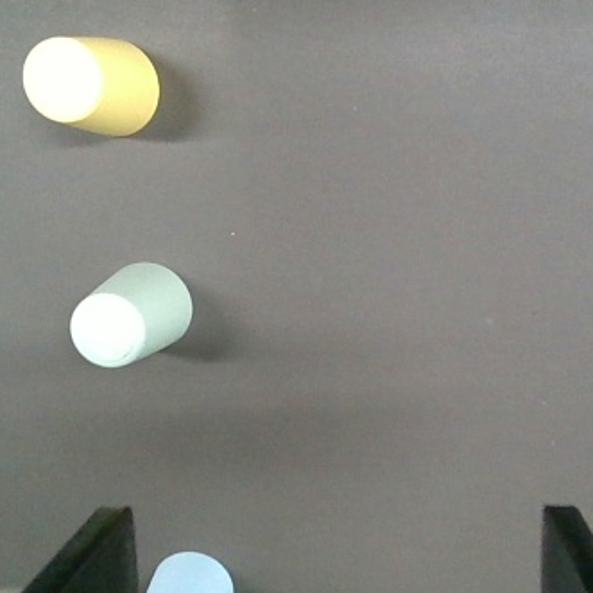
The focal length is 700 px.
> Determine the physical width of the yellow cup at column 88, row 83. A rough figure will do.
6 cm
> Please, the length of the yellow cup at column 88, row 83? A rough figure will do.
10 cm
